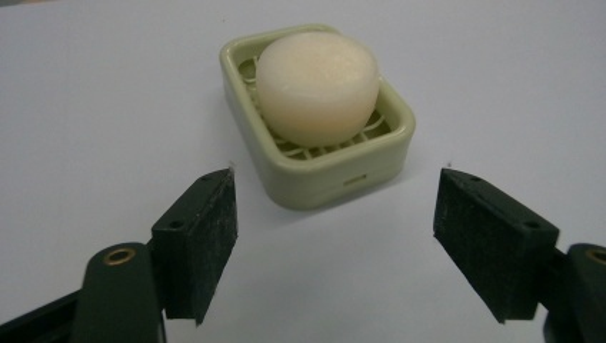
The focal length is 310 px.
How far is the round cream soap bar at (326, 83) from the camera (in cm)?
16.2
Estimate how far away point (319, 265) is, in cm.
14.9
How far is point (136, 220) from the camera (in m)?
0.161
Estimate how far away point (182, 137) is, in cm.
19.7
